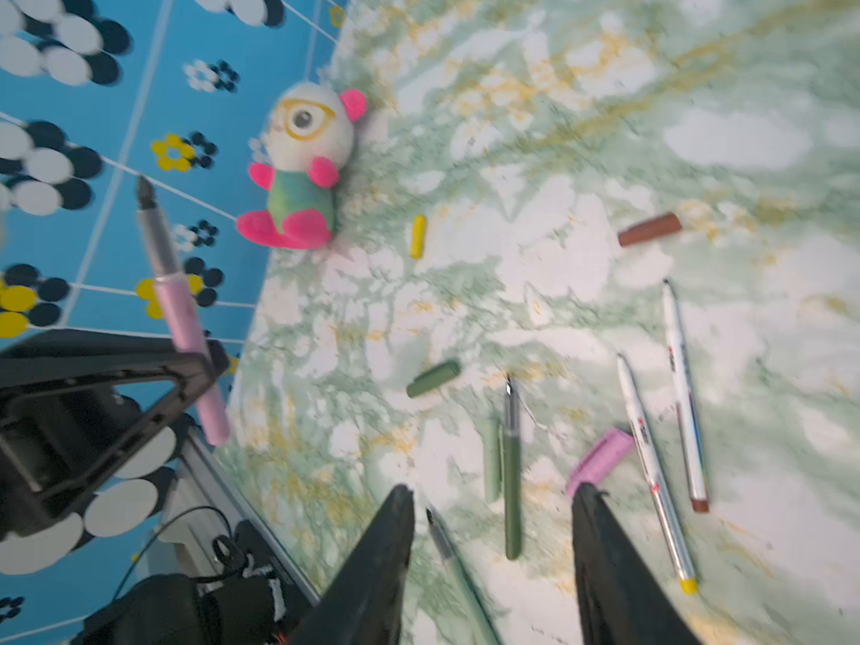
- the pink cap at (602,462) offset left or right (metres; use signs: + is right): 0.08
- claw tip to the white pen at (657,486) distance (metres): 0.20
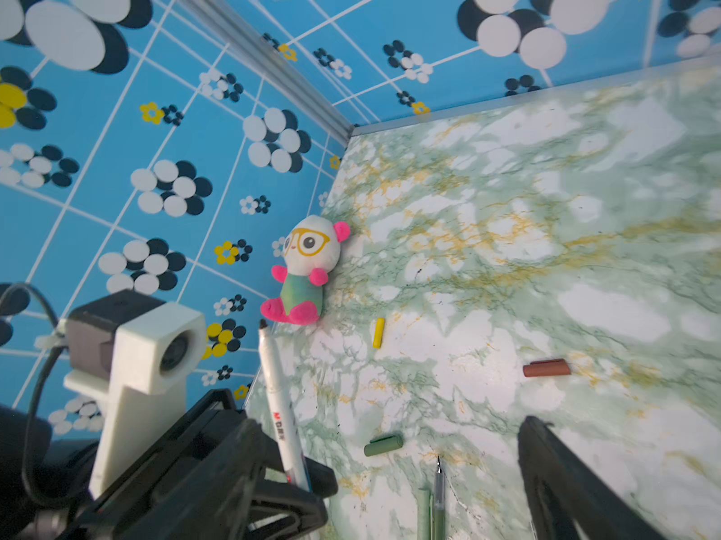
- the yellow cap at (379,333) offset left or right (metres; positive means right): -0.01
